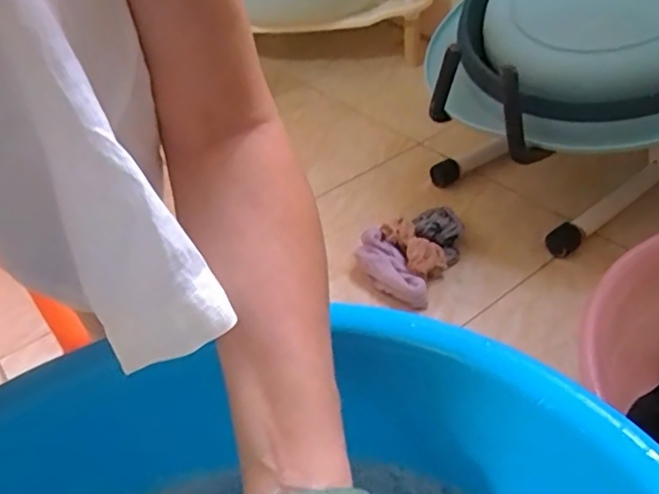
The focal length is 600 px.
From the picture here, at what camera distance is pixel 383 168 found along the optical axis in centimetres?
85.7

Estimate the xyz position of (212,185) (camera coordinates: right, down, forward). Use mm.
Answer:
(-61, -32, 326)

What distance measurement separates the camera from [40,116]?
0.246m

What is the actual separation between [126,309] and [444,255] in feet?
1.395

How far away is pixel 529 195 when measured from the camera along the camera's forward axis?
29.86 inches

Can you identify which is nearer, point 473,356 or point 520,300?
point 473,356

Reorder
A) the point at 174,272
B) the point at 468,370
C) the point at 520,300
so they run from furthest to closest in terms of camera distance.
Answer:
the point at 520,300
the point at 468,370
the point at 174,272

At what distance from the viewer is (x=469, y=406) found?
37.1cm

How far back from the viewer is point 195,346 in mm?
292

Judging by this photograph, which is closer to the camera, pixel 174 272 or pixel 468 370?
pixel 174 272

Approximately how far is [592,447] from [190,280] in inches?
8.90

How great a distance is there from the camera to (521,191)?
2.519ft

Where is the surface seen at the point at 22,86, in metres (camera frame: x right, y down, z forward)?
(-0.113, -0.059, 0.240)

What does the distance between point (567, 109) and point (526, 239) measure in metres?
0.174

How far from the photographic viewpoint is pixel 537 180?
77.3 centimetres

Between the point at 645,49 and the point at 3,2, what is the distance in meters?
0.615

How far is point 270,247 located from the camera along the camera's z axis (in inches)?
12.88

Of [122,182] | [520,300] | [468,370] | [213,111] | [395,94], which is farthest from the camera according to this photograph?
[395,94]

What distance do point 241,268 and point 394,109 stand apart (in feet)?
2.431

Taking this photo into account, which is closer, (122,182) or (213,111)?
(122,182)

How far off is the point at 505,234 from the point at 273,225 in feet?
1.477

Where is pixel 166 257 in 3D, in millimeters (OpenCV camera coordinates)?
(-71, 5, 272)

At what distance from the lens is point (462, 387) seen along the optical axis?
14.55 inches
